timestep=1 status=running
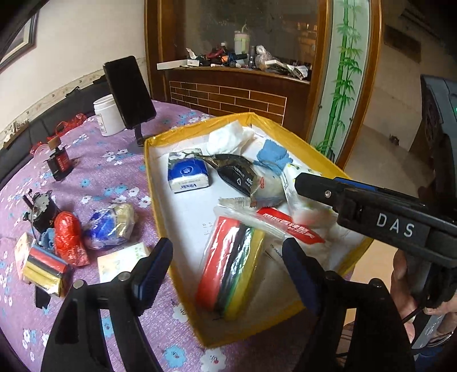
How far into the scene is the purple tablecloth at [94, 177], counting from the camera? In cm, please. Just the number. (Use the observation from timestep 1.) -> 26.7
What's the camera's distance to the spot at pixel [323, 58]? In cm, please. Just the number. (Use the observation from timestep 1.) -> 53.9
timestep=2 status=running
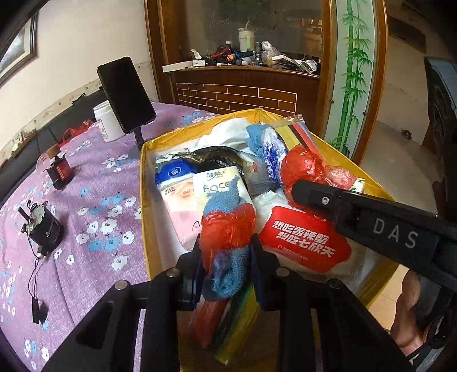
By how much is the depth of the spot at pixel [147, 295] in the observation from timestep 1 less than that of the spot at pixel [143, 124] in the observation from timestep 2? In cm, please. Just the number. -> 22.5
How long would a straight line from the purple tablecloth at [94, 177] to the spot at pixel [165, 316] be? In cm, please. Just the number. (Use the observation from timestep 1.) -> 28.2
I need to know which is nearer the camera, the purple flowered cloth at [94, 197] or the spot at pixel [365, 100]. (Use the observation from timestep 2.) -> purple flowered cloth at [94, 197]
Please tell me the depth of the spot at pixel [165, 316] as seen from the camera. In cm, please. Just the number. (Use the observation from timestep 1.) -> 12.9
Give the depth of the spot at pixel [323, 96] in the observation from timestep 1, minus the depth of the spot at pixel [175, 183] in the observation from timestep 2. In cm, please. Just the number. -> 55.9
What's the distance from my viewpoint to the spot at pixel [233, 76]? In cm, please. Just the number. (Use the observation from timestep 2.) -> 83.1
